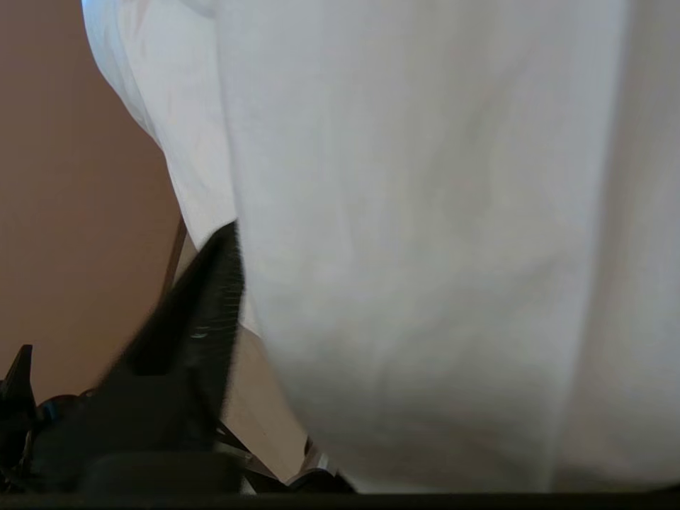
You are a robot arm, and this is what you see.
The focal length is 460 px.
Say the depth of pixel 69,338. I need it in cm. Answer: 171.2
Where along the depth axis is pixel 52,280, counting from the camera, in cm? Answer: 159.4
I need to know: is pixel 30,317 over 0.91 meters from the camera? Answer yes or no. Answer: yes
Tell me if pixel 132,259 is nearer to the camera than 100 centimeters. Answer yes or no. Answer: no
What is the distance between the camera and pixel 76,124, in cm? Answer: 146.6
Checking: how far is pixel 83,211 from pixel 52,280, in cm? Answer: 25.9
